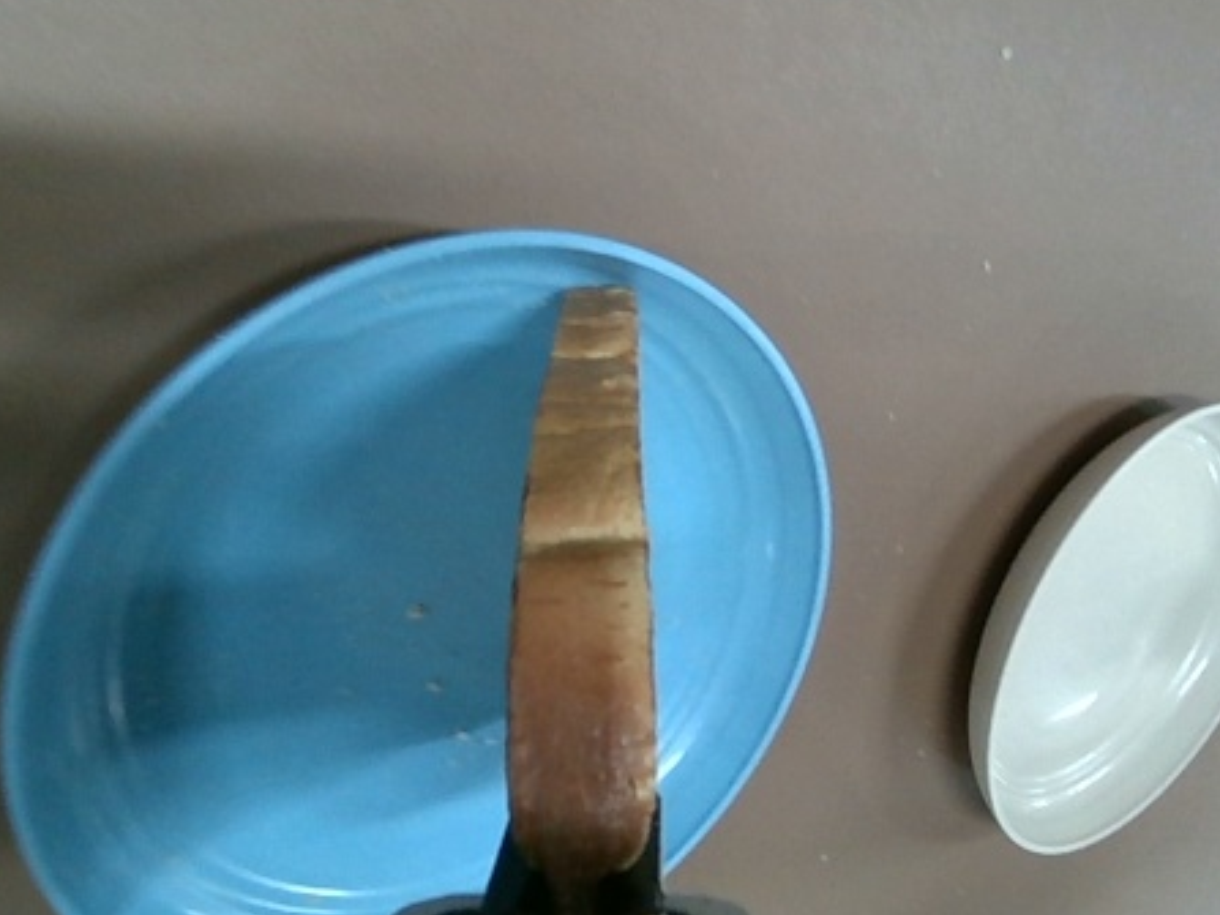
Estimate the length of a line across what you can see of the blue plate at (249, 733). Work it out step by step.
Physical span ≈ 19.1 cm
Opposite edges: (0, 727), (823, 461)
Span in the image = √((823 − 0)² + (727 − 461)²) = 865 px
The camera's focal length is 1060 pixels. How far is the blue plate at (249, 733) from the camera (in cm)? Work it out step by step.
Depth = focal length × physical span / span in the image = 1060 × 19.1 / 865 = 23.4 cm
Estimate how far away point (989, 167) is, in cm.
31.1
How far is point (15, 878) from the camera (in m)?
0.22
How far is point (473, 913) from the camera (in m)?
0.12
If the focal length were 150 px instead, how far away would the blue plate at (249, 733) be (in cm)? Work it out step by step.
Depth = focal length × physical span / span in the image = 150 × 19.1 / 865 = 3.3 cm
